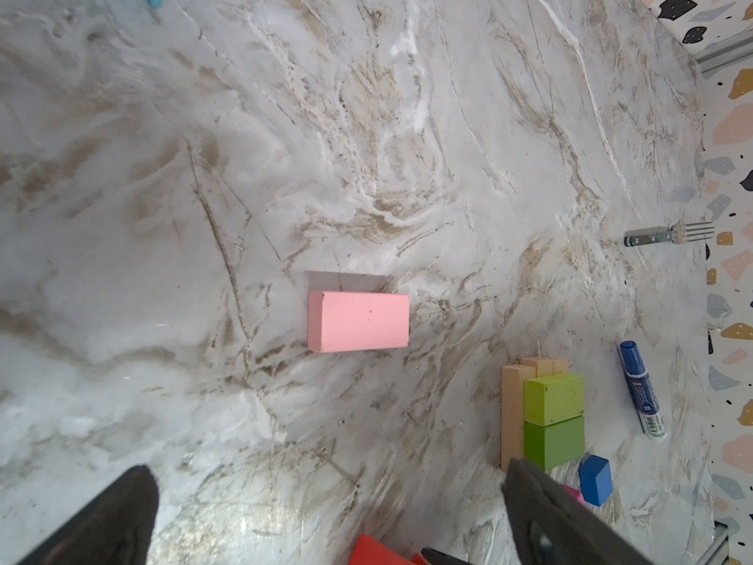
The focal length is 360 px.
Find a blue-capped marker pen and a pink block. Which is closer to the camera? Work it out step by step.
Blue-capped marker pen: at (639, 384), depth ~ 39.3 cm
Pink block: at (351, 319), depth ~ 19.3 cm
Depths: 19.3 < 39.3
Answer: pink block
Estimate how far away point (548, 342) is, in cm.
32.2
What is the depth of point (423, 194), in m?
0.24
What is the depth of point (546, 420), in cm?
26.4
